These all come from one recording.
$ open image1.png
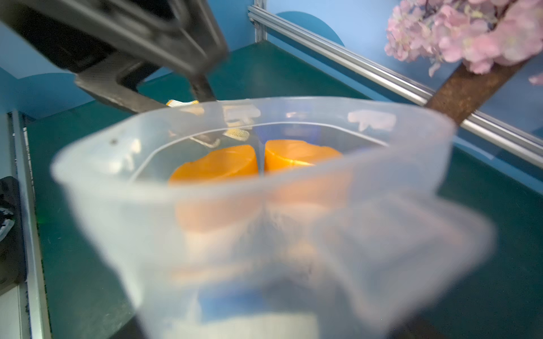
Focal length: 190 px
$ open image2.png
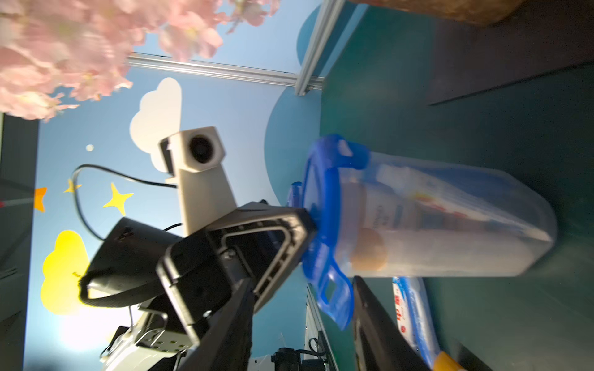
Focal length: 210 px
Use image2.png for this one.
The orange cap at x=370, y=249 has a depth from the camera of 11.1 cm.
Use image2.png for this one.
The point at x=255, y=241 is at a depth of 14.2 cm.
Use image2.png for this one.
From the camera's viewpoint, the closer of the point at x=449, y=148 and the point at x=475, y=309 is the point at x=475, y=309.
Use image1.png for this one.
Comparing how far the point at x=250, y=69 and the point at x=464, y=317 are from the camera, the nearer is the point at x=464, y=317.
